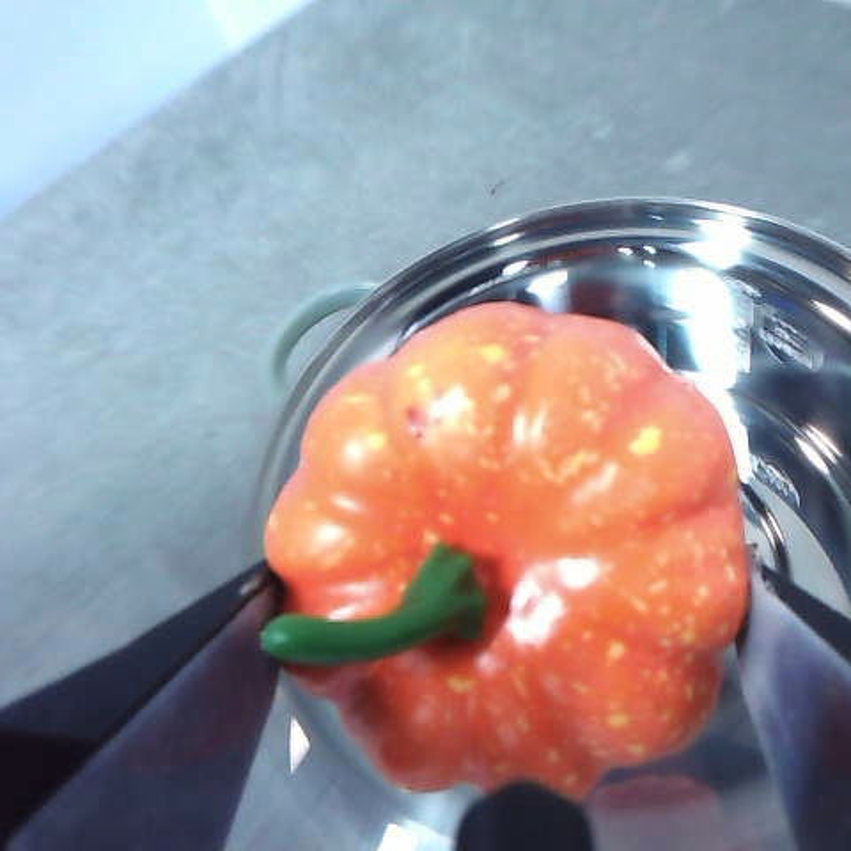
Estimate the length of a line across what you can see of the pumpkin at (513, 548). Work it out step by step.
Physical span ≈ 7.6 cm
Opposite edges: (264, 538), (746, 559)
Span in the image = sqrt((746 - 264)^2 + (559 - 538)^2) = 482 px
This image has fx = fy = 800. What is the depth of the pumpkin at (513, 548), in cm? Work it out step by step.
Depth = focal length * physical span / span in the image = 800 * 7.6 / 482 = 12.6 cm
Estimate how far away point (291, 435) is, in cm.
30.8
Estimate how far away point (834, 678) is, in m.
0.103
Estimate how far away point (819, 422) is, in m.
0.307
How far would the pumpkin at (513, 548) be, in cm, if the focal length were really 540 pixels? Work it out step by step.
Depth = focal length * physical span / span in the image = 540 * 7.6 / 482 = 8.5 cm
